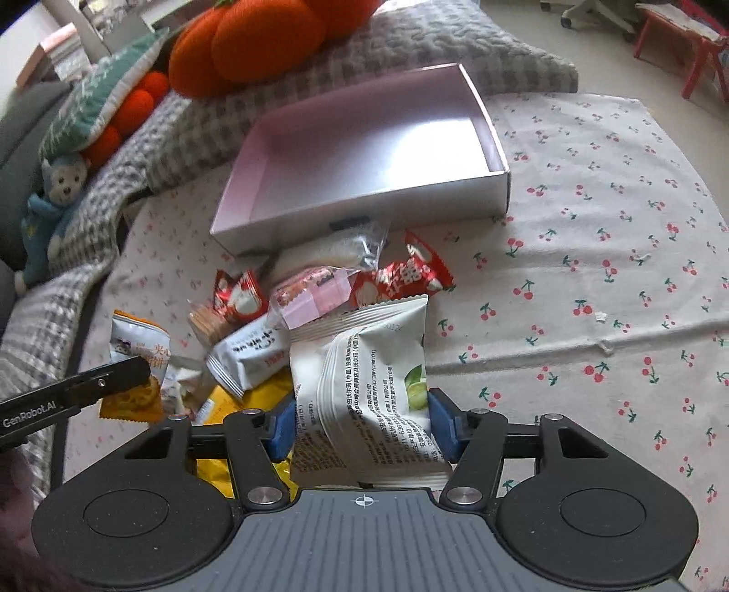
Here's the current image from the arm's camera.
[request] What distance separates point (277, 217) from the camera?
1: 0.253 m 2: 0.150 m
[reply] 1: 0.253 m
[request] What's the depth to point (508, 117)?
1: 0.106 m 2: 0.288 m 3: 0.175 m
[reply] 2: 0.288 m
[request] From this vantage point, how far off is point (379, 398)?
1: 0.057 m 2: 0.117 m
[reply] 2: 0.117 m
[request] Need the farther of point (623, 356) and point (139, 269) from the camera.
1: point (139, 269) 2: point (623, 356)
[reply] 1: point (139, 269)
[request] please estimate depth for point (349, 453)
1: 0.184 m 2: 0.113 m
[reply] 2: 0.113 m
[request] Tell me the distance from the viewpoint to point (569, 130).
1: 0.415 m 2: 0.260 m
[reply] 2: 0.260 m
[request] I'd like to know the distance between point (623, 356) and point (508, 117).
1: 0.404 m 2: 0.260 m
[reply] 2: 0.260 m
